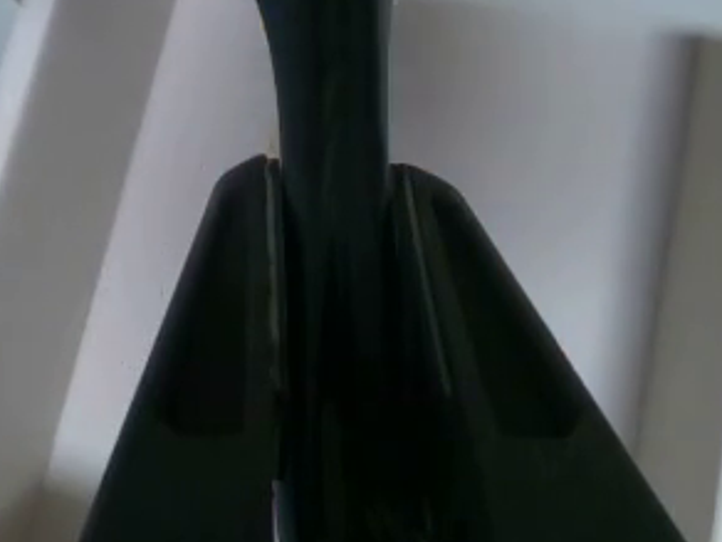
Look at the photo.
From where this photo was taken, how far away is pixel column 453, row 40 (centimeters)? No need to be exact.
Answer: 51 cm
Tell me the distance from the camera to pixel column 80, row 456. Use centimeters. No need to be exact.
Answer: 48 cm
How much more remote from the camera is pixel column 468, row 122 than pixel column 80, row 189 (centimeters)? No need to be exact.
Answer: 7 cm
From this vantage point, how far off is pixel column 82, row 389 (centimeters)? No need to be exact.
Answer: 48 cm
please estimate depth for pixel column 33, row 288
Use centimeters. No need to be exact.
Answer: 41 cm
What's the length of the vector from pixel column 80, row 189 to pixel column 33, row 288 (centimeters)? No need to be exact.
Answer: 6 cm
i need the depth for pixel column 463, row 120
Use centimeters. No need to be exact.
Answer: 51 cm
Checking: how far is pixel column 82, row 389 from pixel column 453, row 40 (centimeters)? No need to be exact.
Answer: 32 cm
